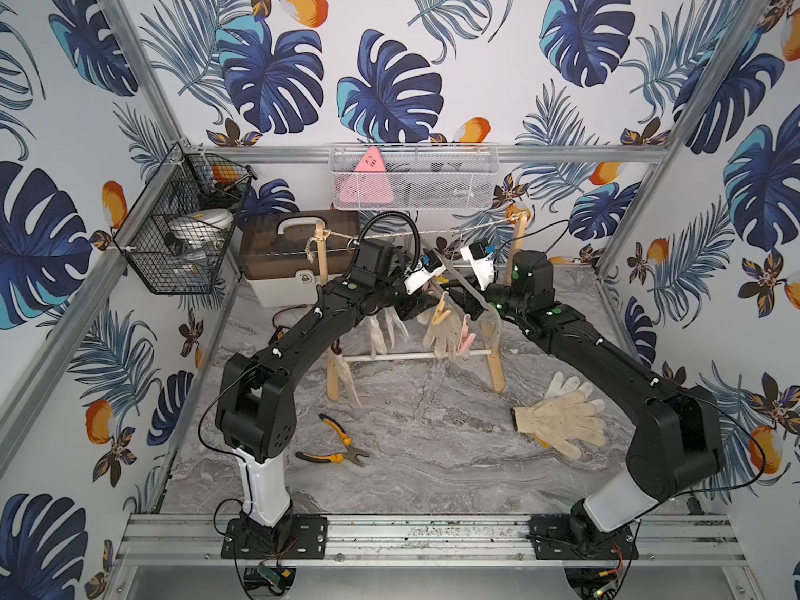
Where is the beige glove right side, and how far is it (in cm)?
(562, 420), 90.4 cm
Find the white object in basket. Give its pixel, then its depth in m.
(203, 226), 0.811 m
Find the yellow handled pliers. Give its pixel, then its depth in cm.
(350, 452), 85.8 cm
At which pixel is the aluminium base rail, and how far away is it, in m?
(141, 543), 0.777 m
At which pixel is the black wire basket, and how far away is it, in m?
(176, 239), 0.846 m
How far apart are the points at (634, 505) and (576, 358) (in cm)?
22.1
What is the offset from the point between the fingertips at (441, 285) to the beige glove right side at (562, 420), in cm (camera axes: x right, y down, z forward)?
29.5, 31.1, 9.6
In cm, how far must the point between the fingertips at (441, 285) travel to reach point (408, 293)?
8.5
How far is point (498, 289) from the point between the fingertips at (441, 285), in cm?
13.2
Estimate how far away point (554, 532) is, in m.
0.764
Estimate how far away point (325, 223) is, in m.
1.049
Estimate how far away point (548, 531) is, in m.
0.765
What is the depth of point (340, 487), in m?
0.828
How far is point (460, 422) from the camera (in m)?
0.916
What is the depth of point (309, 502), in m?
0.807
